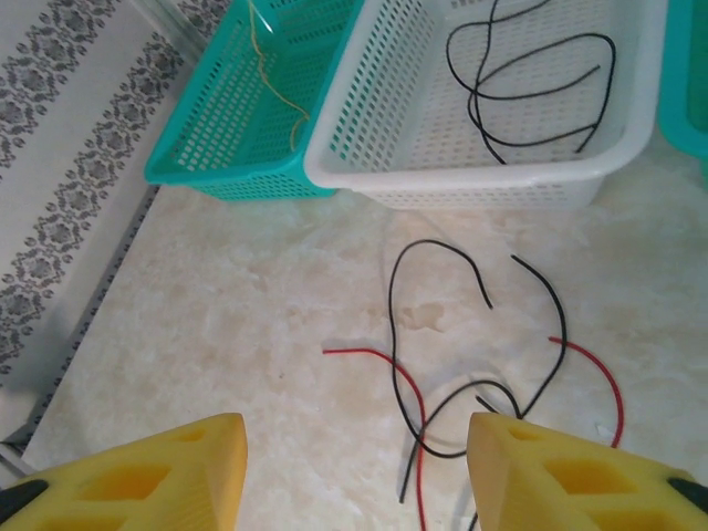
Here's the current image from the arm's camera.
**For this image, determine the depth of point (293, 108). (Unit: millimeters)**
Point (293, 108) sits about 618 mm away.

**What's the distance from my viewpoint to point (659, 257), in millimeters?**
Point (659, 257) sits about 318 mm away.

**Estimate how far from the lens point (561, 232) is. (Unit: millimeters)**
Maybe 361 mm.

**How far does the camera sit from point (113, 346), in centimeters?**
Depth: 59.2 cm.

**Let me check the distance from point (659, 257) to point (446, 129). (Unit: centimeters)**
It comes to 23.6 cm.

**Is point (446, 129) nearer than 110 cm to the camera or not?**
Yes

